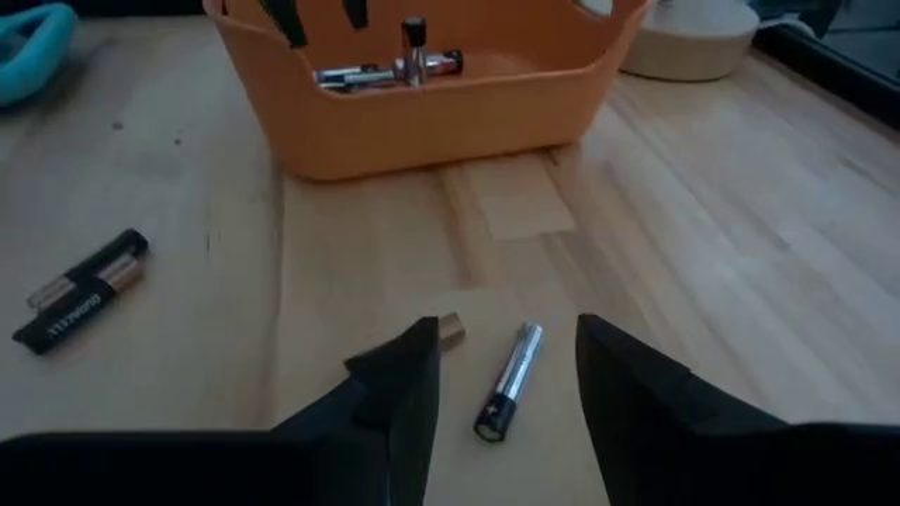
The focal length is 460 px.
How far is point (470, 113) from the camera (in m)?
0.21
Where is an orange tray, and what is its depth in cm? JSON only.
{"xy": [421, 104], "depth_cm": 20.3}
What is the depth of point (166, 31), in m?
0.35
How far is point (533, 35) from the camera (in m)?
0.31
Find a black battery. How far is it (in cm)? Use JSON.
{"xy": [82, 287], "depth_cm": 16.6}
